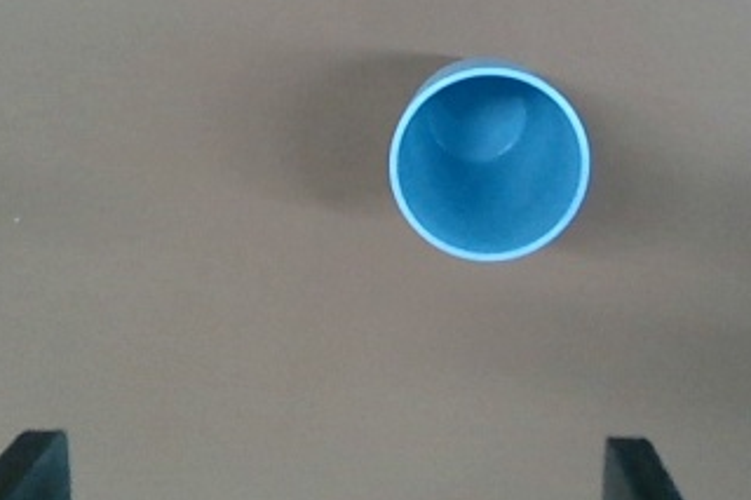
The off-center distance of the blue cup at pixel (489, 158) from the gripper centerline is 0.06 meters to the right.
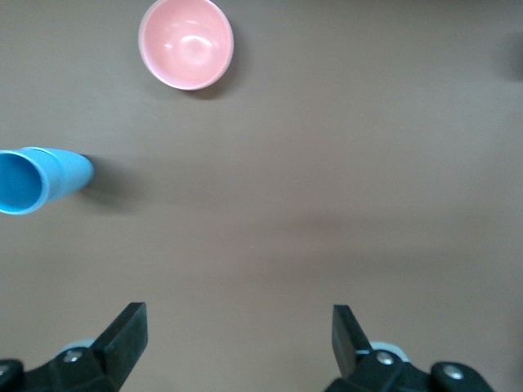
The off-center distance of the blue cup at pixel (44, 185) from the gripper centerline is 0.26 meters to the left.
